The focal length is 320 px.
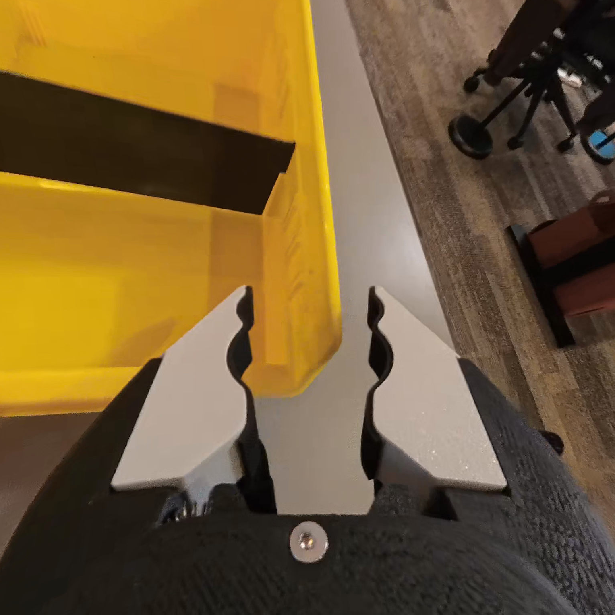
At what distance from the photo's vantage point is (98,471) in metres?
0.064

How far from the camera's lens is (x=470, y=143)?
1537 millimetres

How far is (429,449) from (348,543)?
2.7 centimetres

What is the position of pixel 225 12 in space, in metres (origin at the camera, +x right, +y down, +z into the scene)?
(-0.062, -0.223, 0.256)

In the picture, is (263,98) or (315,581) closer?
(315,581)

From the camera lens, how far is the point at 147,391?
0.082m

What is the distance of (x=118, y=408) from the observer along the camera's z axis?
0.077 meters

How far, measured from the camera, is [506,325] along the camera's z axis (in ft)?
4.152

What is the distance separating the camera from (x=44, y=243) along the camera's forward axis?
8.29 inches

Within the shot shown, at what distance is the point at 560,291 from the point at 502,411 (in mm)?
1627

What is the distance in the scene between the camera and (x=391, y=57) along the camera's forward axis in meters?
1.650

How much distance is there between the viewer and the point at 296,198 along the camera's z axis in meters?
0.193

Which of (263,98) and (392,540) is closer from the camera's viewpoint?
(392,540)

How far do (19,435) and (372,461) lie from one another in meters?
0.200

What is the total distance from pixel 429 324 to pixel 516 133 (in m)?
2.021

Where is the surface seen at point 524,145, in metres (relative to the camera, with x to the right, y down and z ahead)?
(1.159, -0.848, 1.732)

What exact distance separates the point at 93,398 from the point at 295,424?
12.1 cm

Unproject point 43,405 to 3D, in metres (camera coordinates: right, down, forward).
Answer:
(-0.113, 0.043, 0.139)

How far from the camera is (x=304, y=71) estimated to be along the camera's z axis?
195 mm

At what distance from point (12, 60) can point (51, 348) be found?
21.8 centimetres
